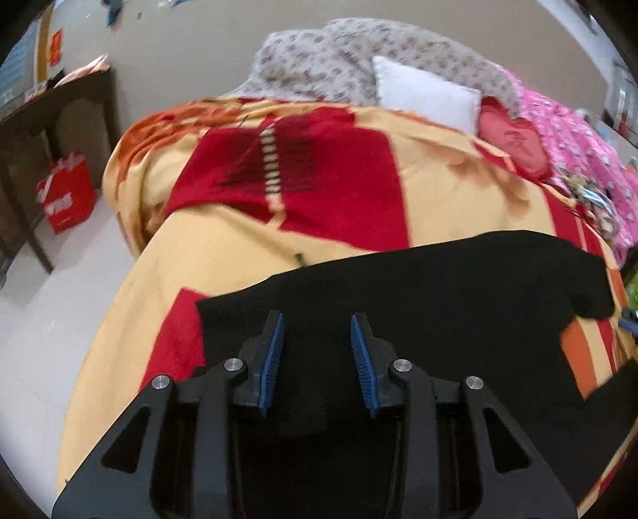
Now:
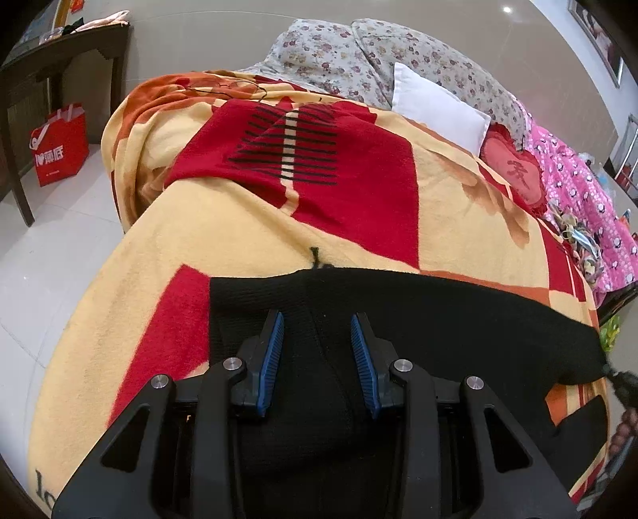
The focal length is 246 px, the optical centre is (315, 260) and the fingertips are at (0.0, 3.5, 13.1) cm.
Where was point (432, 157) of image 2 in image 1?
[414, 144]
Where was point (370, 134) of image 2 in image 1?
[344, 135]
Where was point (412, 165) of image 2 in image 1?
[389, 156]
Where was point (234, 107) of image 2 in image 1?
[213, 136]
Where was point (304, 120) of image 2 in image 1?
[280, 134]
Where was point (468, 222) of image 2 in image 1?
[459, 201]
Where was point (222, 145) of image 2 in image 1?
[208, 173]
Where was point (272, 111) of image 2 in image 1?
[249, 133]
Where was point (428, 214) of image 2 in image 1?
[414, 201]
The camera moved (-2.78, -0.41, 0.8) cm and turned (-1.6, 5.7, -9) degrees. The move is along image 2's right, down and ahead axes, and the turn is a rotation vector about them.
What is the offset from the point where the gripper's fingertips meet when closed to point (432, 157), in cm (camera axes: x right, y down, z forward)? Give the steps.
Match in image 1: (414, 144)
Lens distortion: too large to triangulate
Depth by eye ≈ 22.8 cm
Right of the camera ≈ 12.7 cm
Down from the camera ≈ -11.2 cm
Offset = (right, down, depth) − fingertips = (12.7, -11.2, 22.8) − (0.0, 3.5, 13.1) = (12.7, -14.7, 9.7) cm
Is that point where the fingertips would close? no
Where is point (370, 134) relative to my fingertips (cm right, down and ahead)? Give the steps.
Match in image 1: (344, 135)
Lens distortion: large, but it has little effect on this depth
With the camera's turn undone = (344, 135) rotated by (1.6, -5.7, 9) degrees = (339, 132)
Shift in x = 339 − 370 = -31 px
Pixels from centre = 339 − 315 = 24 px
Depth = (focal length × move right − pixels from centre × move ahead) ÷ shift = (246 × (-2.78) − 24 × 0.8) ÷ (-31) = (-683.88 − 19.2) ÷ (-31) = -703.08 ÷ (-31) = 22.7 cm
Right of the camera ≈ 5.7 cm
Down from the camera ≈ -13.1 cm
Offset = (right, down, depth) − fingertips = (5.7, -13.1, 22.7) − (0.0, 3.5, 13.1) = (5.7, -16.6, 9.6) cm
Is that point where the fingertips would close? no
